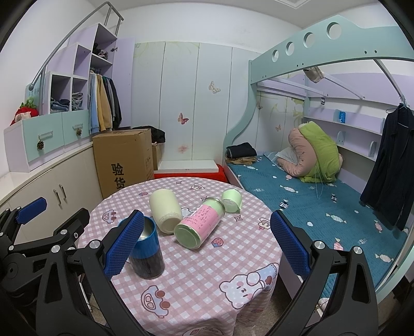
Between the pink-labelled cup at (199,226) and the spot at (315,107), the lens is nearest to the pink-labelled cup at (199,226).
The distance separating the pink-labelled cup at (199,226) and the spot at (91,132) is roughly 1.3 meters.
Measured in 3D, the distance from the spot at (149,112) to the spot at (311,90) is 1.9 meters.
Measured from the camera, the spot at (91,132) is 1.1 meters away.
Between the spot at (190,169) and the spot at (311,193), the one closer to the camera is the spot at (311,193).
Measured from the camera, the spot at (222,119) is 1.8 meters away.
